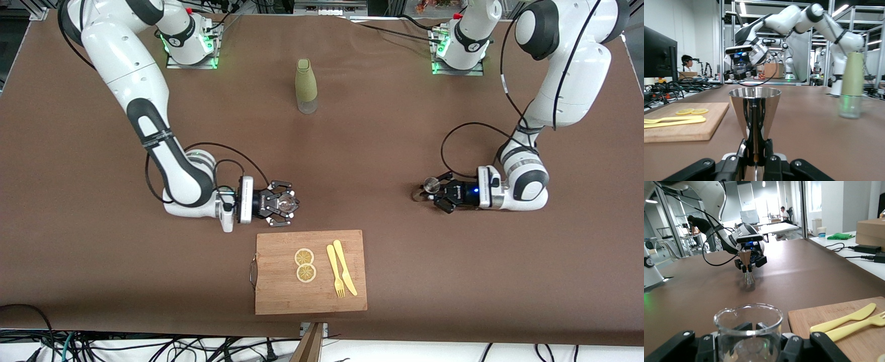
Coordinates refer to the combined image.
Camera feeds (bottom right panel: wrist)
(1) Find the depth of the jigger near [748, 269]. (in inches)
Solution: 21.0
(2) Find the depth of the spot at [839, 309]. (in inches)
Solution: 13.3
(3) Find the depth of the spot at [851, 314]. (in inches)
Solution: 12.3
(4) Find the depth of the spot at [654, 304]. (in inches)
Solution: 21.8
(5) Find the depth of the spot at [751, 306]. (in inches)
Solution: 6.0
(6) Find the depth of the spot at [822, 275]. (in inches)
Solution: 22.0
